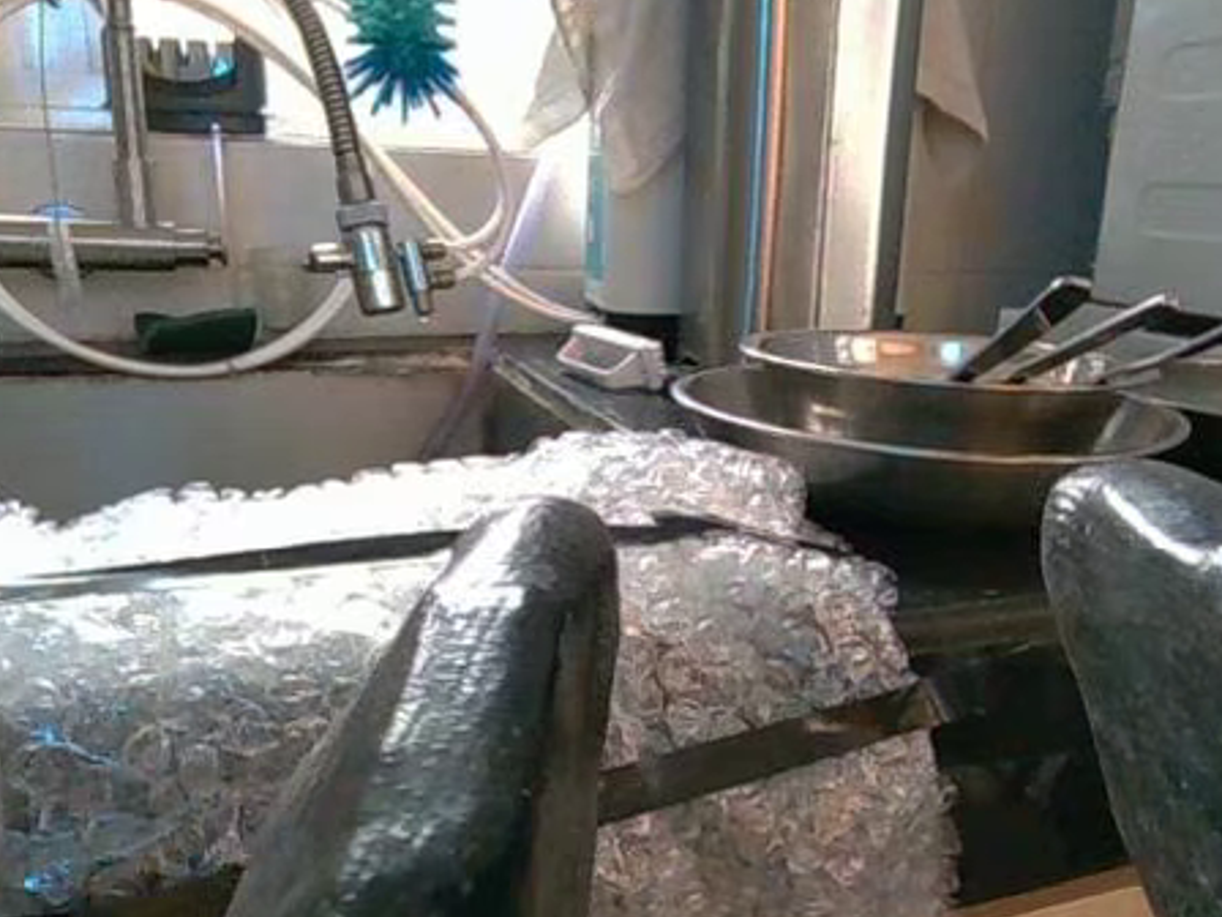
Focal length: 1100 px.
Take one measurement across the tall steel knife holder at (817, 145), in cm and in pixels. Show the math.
Actual size ~ 12.0 cm
Edges: (688, 137), (908, 151)
Apparent size = sqrt((908 - 688)**2 + (151 - 137)**2) = 220 px
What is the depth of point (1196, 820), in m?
0.07
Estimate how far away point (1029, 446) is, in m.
0.36
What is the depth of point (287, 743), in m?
0.22
